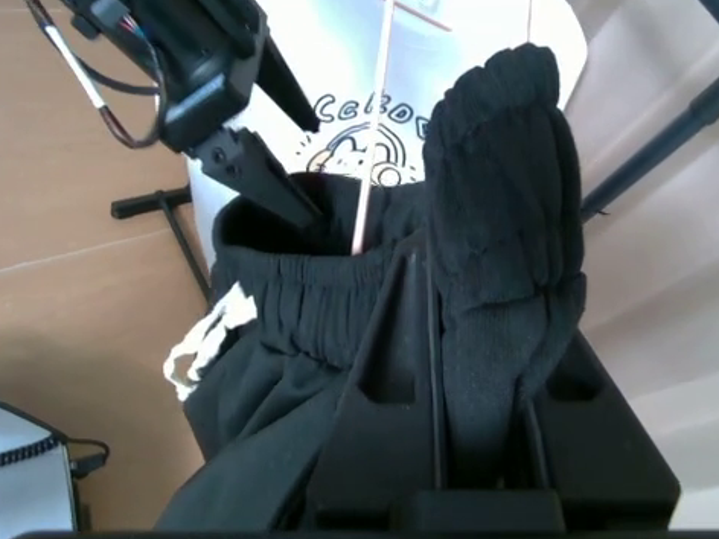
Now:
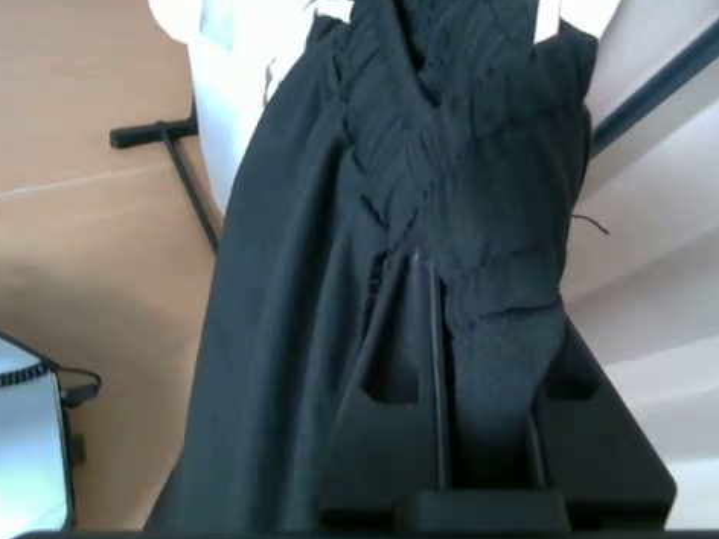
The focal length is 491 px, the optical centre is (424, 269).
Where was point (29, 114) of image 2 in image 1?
[35, 190]
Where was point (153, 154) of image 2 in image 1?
[152, 222]
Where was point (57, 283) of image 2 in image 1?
[61, 353]
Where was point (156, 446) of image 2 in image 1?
[159, 511]
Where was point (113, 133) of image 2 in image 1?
[114, 204]
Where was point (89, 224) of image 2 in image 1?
[91, 293]
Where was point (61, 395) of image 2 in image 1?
[71, 466]
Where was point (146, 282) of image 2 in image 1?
[148, 347]
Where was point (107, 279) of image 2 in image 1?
[109, 346]
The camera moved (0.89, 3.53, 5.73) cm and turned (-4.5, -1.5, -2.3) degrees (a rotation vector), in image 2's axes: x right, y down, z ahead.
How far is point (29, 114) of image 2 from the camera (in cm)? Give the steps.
Match in image 1: (35, 190)
Lens distortion: small
With the camera's turn undone = (35, 190) rotated by (4.5, 1.5, 2.3) degrees = (53, 137)
Shift in x = 53 - 29 = 24 px
Pixels from centre = 53 - 424 = -371 px
Depth = (focal length * move right - pixels from centre * move ahead) / shift = (491 * 0.89 - (-371) * 5.73) / 24 = (436.99 - (-2125.83)) / 24 = 2562.82 / 24 = 106.8 cm
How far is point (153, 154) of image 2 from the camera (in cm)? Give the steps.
Match in image 1: (152, 222)
Lens distortion: small
With the camera's turn undone = (152, 222) rotated by (4.5, 1.5, 2.3) degrees = (168, 173)
Shift in y = 173 - 154 = 19 px
Pixels from centre = 173 - 269 = -96 px
Depth = (focal length * move down - pixels from centre * move ahead) / shift = (491 * 3.53 - (-96) * 5.73) / 19 = (1733.23 - (-550.08)) / 19 = 2283.31 / 19 = 120.2 cm
